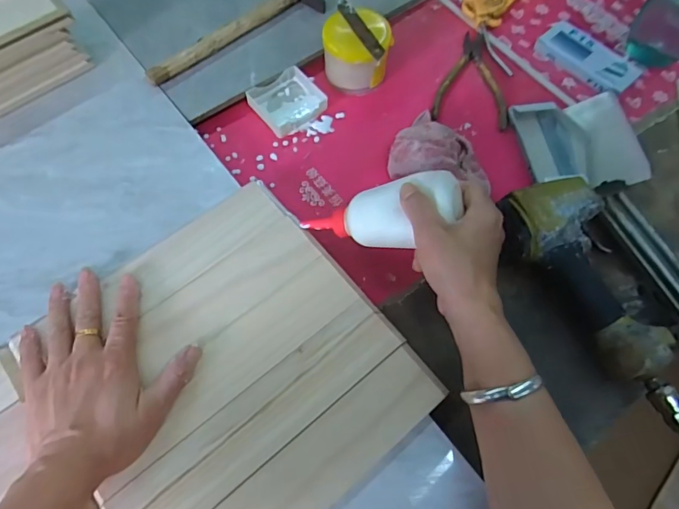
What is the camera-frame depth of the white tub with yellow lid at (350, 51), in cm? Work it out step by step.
Edge pixels: (357, 8), (357, 92)
Real size across the line of sight ≈ 10.3 cm
Size in pixels = 92 − 8 = 84 px
Focal length ≈ 450 px
Depth = focal length × real size ÷ size in pixels = 450 × 10.3 ÷ 84 = 55.2 cm
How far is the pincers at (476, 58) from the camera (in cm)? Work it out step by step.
Edge pixels: (467, 32), (505, 130)
Real size across the line of sight ≈ 13.1 cm
Size in pixels = √((505 − 467)² + (130 − 32)²) = 105 px
Depth = focal length × real size ÷ size in pixels = 450 × 13.1 ÷ 105 = 56.1 cm
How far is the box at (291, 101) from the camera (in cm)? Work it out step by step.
Edge pixels: (256, 86), (297, 131)
Real size across the line of sight ≈ 7.5 cm
Size in pixels = √((297 − 256)² + (131 − 86)²) = 61 px
Depth = focal length × real size ÷ size in pixels = 450 × 7.5 ÷ 61 = 55.3 cm
